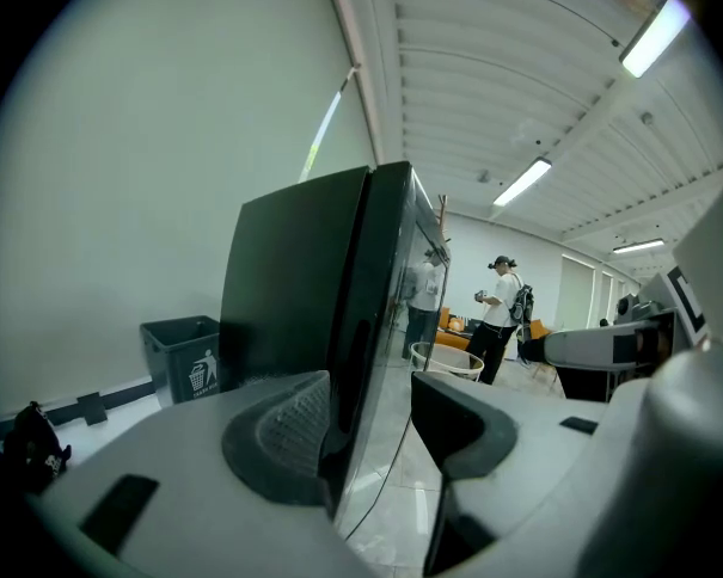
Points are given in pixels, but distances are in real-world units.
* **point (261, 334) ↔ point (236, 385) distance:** 0.179 m
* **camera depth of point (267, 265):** 0.251 m
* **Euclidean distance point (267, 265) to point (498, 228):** 4.415 m
